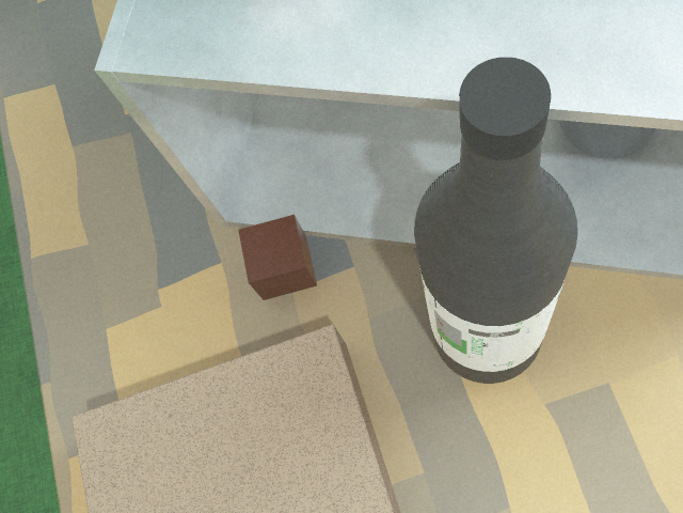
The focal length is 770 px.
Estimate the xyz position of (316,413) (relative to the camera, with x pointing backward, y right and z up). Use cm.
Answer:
(-47.1, -1.5, -9.6)

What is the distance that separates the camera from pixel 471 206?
308mm

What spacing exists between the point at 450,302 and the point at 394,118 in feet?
0.842

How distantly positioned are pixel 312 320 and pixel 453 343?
0.456 feet

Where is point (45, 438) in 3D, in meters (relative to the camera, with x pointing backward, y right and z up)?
(-1.358, -0.512, -0.315)

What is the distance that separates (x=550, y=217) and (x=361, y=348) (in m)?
0.245

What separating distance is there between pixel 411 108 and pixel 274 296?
177 mm

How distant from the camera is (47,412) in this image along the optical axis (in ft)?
1.839

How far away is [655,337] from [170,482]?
32.8cm

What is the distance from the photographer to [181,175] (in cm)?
51.0

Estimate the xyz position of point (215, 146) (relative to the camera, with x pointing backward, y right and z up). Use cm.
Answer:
(-54.0, -8.8, 7.6)

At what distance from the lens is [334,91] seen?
373mm

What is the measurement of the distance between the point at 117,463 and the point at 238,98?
0.268 meters

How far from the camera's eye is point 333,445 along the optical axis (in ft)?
1.519

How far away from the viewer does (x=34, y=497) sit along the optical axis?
4.347 feet

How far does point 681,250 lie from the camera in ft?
1.698

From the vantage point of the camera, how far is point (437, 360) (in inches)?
20.79

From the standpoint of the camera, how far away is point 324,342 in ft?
1.594
